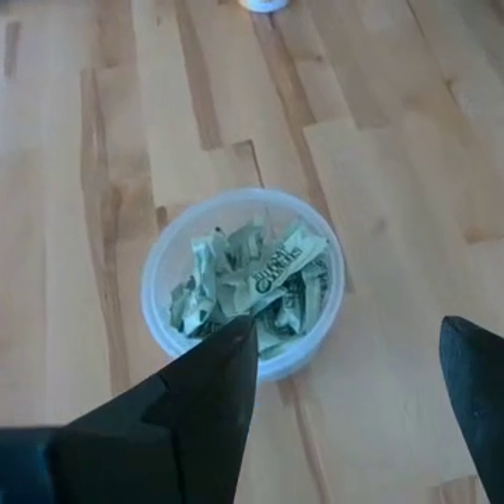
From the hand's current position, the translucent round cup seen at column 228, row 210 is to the left.
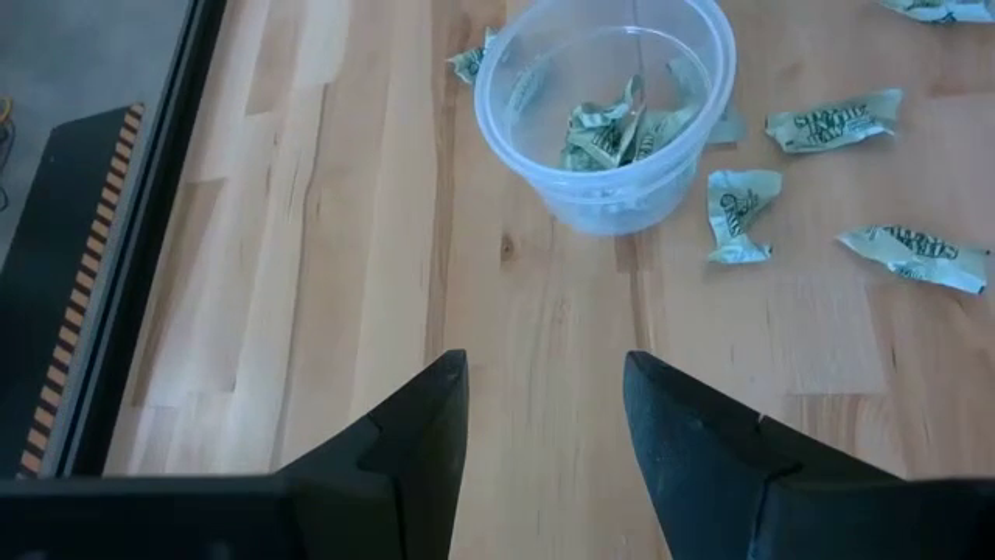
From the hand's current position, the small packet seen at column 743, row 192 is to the right.
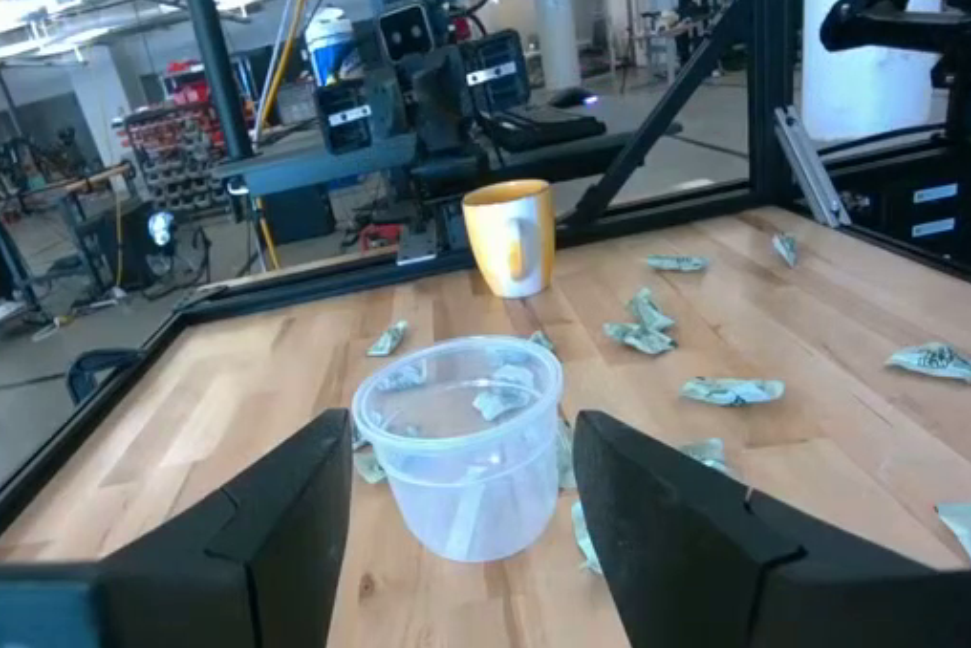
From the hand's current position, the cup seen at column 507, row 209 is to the right.
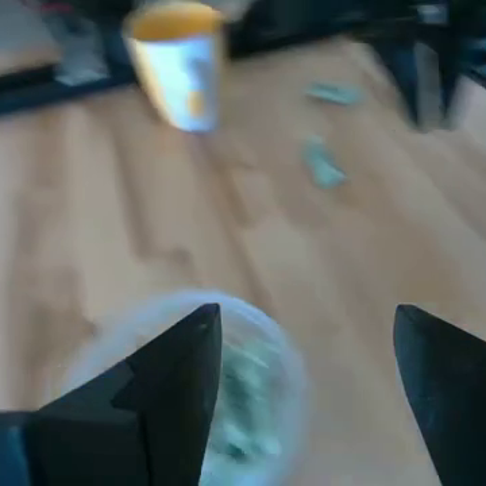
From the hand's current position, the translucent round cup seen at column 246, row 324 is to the left.
